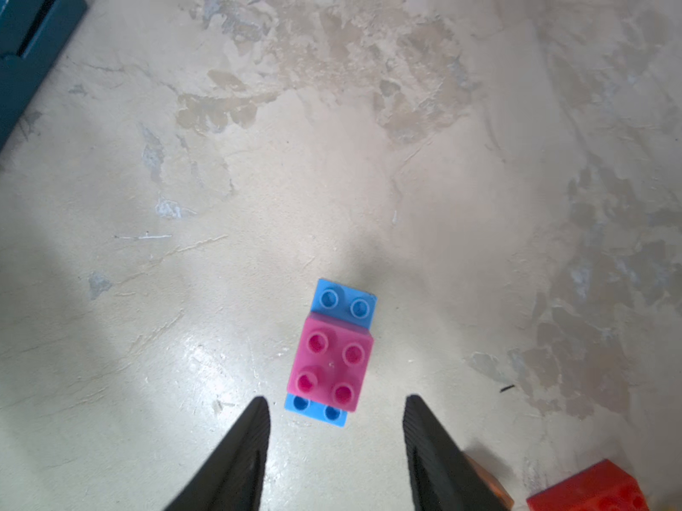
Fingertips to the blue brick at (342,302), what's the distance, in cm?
5.8

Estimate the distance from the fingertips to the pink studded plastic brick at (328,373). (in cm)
3.2

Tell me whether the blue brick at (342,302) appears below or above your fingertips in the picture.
above

